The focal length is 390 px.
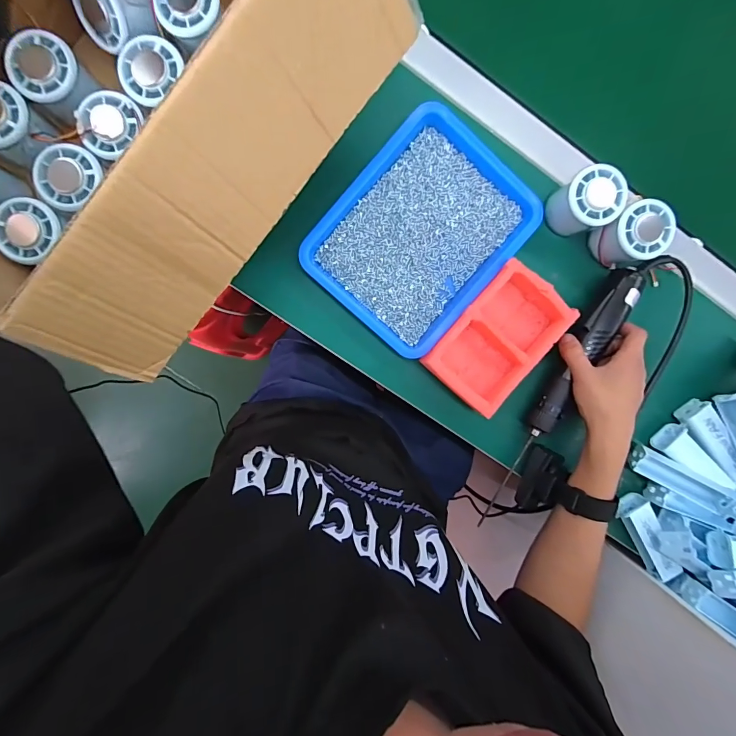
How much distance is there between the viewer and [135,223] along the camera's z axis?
0.26m

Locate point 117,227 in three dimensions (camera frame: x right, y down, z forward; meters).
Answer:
(-0.167, -0.094, 0.258)

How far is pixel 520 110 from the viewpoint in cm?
43.2

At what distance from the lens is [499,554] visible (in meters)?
0.67

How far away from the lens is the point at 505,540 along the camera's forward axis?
0.67 meters

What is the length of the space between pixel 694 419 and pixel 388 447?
358 mm

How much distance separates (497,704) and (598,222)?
0.41 meters

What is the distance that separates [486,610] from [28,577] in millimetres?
314

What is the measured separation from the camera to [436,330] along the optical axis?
0.42 m

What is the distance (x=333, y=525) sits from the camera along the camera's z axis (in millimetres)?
343

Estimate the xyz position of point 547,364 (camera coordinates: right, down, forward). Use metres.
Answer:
(0.199, -0.004, 0.429)

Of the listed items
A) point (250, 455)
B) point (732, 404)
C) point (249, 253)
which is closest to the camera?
point (249, 253)

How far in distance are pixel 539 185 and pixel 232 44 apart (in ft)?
1.07

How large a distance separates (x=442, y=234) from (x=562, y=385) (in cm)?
21.1

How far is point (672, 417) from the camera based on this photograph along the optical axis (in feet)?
1.52

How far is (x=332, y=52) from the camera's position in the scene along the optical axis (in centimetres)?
28.6

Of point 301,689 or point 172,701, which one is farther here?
point 301,689

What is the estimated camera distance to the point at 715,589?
1.389 feet

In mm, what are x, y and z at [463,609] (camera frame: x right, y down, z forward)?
(79, 199, 319)

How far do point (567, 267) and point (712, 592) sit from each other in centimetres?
39.4

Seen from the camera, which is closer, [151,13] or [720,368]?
[151,13]

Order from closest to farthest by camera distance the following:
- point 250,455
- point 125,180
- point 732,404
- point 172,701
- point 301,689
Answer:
point 172,701, point 301,689, point 125,180, point 250,455, point 732,404
